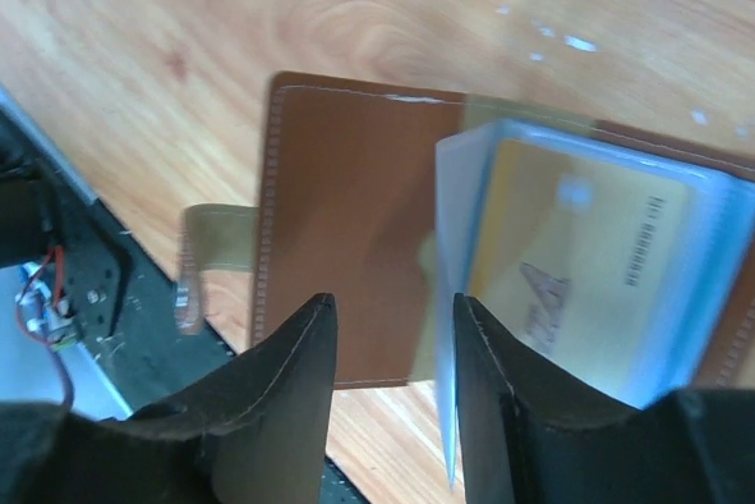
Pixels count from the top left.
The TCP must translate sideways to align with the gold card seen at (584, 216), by 2.3 inches to the right.
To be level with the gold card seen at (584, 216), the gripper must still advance 0.8 inches.
